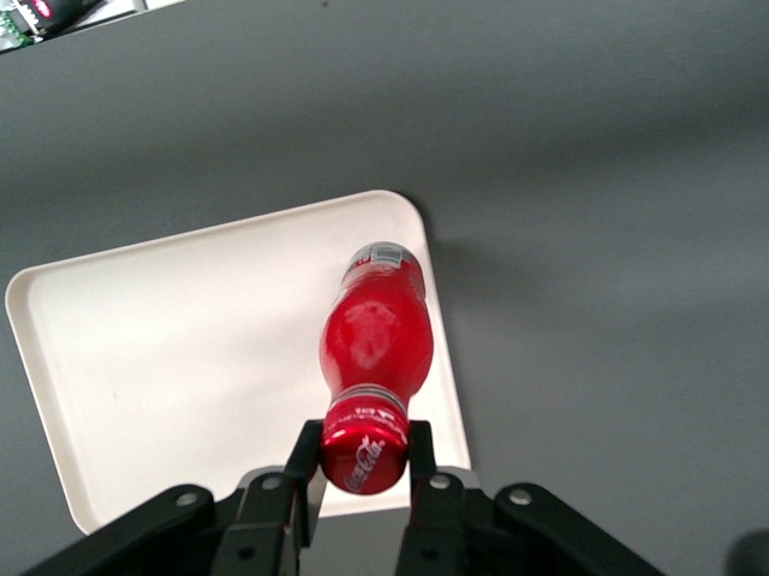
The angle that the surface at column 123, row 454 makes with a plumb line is 90 degrees.
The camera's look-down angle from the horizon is 80 degrees.
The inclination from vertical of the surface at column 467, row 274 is 90 degrees.
